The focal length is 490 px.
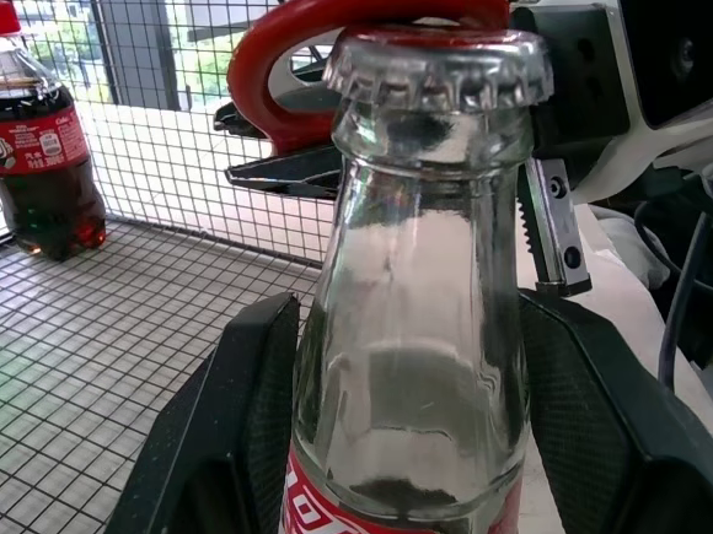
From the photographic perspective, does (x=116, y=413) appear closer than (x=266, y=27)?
No

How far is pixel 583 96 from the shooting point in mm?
124

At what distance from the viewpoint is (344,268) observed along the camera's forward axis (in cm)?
8.3

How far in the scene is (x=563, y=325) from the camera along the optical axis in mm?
78

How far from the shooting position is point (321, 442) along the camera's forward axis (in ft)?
0.279

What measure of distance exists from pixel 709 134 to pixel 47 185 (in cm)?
34.4

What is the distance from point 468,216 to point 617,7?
9.0cm

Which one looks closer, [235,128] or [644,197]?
[235,128]

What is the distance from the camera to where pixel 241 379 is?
2.81 inches

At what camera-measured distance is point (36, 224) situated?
12.58 inches

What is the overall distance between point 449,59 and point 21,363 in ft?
0.880

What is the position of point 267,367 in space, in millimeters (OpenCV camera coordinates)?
(-14, 16, 78)

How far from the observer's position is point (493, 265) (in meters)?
0.078

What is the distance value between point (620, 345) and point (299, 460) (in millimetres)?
59

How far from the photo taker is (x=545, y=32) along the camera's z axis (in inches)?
4.73

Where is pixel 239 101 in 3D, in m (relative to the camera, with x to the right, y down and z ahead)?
(-0.021, -0.030, 0.087)

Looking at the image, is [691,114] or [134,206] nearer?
[691,114]

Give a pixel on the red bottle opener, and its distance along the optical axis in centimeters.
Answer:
(327, 11), 7.0 centimeters
